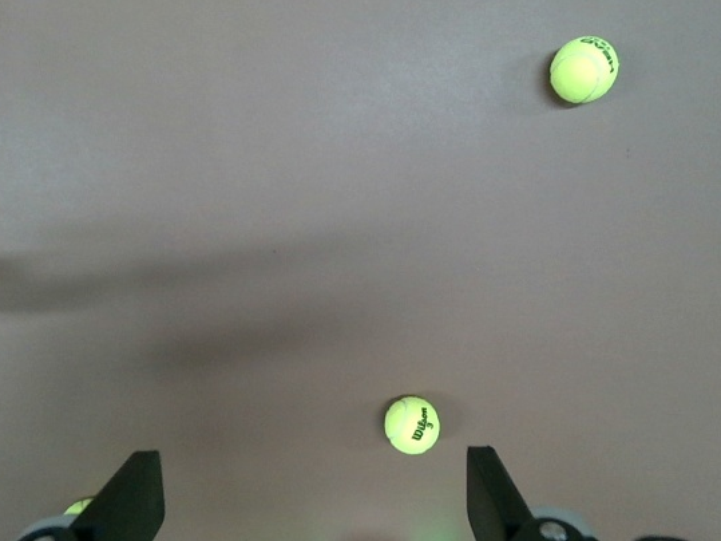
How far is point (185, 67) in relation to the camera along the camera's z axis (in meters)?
0.585

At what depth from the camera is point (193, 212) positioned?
62.4cm

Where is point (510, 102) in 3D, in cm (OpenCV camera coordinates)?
(17.1, -19.2, 59.1)

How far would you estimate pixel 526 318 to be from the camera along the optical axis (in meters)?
0.651

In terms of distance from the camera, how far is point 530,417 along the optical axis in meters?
0.682

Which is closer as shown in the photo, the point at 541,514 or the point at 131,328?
the point at 131,328

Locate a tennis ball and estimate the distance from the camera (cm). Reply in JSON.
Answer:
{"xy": [412, 425], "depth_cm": 62.4}

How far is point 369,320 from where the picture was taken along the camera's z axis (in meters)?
0.653

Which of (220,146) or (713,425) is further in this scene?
(713,425)

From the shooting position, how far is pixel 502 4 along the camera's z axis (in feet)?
1.861

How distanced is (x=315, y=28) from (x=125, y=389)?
1.679ft

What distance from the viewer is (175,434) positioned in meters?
0.693

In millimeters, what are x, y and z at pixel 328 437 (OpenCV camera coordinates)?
(-43, 222, 691)

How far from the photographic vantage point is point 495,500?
0.122 meters

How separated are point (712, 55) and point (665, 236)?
0.673ft

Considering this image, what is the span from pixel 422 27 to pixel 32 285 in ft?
1.875

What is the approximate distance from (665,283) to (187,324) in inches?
23.53

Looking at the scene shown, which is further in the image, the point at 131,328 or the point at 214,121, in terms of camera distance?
the point at 131,328
